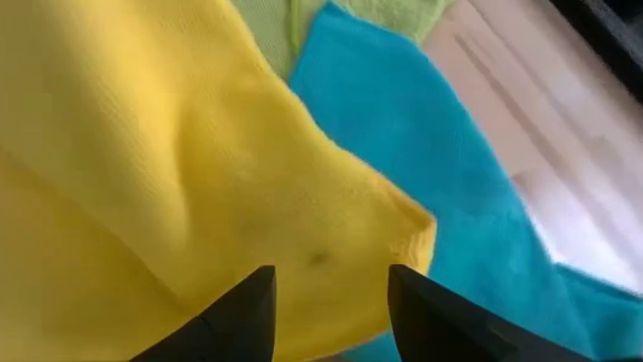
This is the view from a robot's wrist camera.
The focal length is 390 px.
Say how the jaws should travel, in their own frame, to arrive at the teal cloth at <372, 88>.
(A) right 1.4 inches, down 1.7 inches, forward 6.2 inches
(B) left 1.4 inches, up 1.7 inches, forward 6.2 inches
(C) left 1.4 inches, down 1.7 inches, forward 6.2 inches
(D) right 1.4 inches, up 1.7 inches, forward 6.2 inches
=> (D)
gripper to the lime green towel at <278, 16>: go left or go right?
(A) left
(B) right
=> (A)
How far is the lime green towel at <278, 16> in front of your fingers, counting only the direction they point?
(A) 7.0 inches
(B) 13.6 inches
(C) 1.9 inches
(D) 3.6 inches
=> (A)
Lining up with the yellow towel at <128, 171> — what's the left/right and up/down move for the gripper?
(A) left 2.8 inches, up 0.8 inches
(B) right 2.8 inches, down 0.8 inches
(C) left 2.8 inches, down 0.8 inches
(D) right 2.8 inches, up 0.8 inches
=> (A)
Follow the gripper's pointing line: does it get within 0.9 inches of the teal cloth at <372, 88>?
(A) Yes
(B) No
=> (B)
